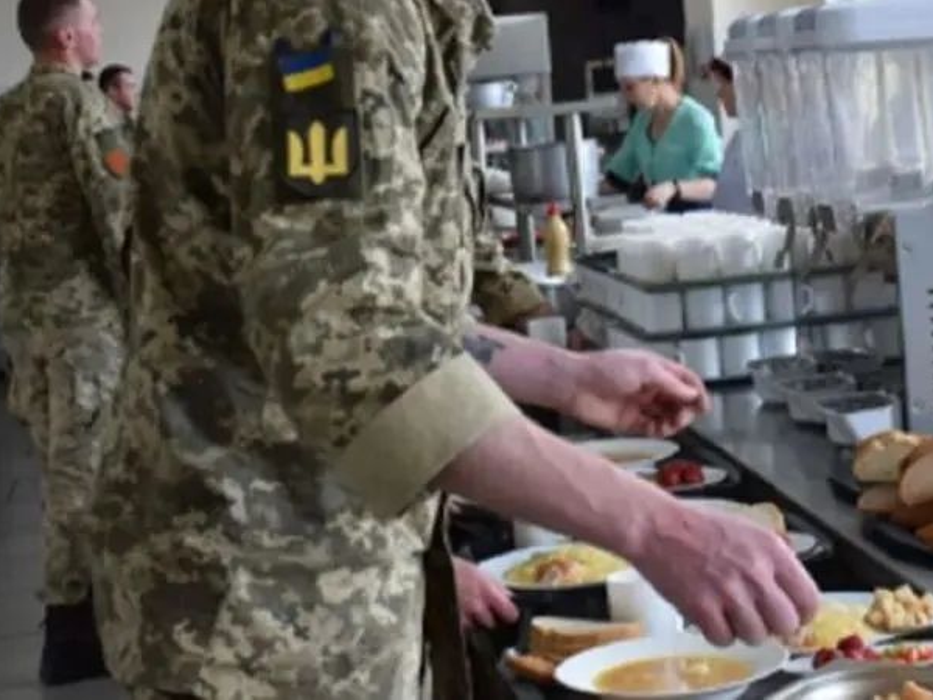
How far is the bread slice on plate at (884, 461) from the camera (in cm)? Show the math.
Edges: (855, 447), (917, 447)
True span ≈ 7.2 cm
Span in pixels = 917 - 855 = 62 px
Focal length ≈ 2000 px
Distance from the camera = focal length · true span / span in pixels = 2000 · 7.2 / 62 = 232.3 cm
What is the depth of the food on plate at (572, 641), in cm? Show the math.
Edges: (524, 679), (632, 623)
True span ≈ 12.0 cm
Span in pixels = √((632 - 524)² + (679 - 623)²) = 122 px
Distance from the camera = focal length · true span / span in pixels = 2000 · 12.0 / 122 = 196.7 cm
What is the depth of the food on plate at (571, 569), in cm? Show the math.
Edges: (504, 572), (624, 563)
True span ≈ 13.7 cm
Span in pixels = √((624 - 504)² + (572 - 563)²) = 120 px
Distance from the camera = focal length · true span / span in pixels = 2000 · 13.7 / 120 = 228.3 cm
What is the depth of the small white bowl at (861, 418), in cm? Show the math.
Edges: (823, 417), (900, 417)
True span ≈ 9.6 cm
Span in pixels = 900 - 823 = 77 px
Distance from the camera = focal length · true span / span in pixels = 2000 · 9.6 / 77 = 249.4 cm
